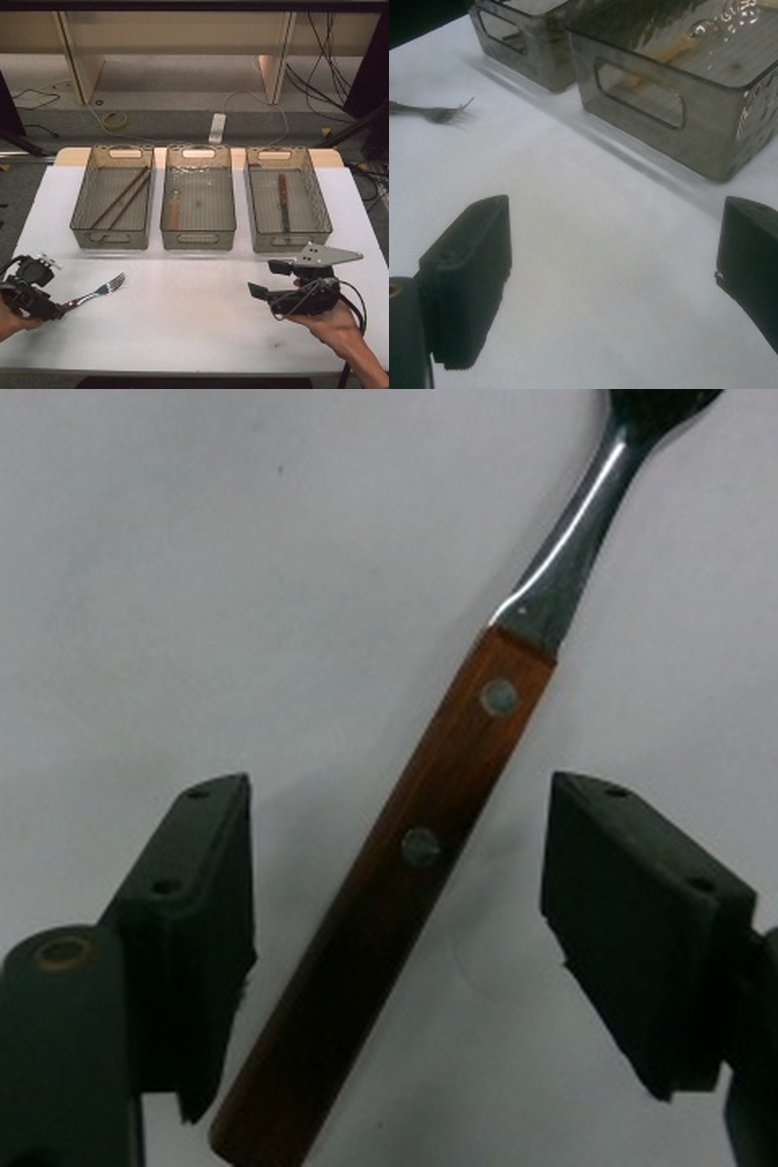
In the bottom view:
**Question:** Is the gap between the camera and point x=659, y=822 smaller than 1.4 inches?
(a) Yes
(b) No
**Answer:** (b)

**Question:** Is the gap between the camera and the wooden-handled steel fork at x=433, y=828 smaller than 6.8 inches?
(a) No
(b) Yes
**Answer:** (b)

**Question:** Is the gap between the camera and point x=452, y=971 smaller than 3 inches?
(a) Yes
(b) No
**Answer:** (b)

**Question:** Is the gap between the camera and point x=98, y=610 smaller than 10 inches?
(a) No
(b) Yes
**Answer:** (b)

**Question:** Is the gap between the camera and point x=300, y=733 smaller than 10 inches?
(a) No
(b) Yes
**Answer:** (b)

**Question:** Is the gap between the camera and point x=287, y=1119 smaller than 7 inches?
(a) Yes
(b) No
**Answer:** (a)

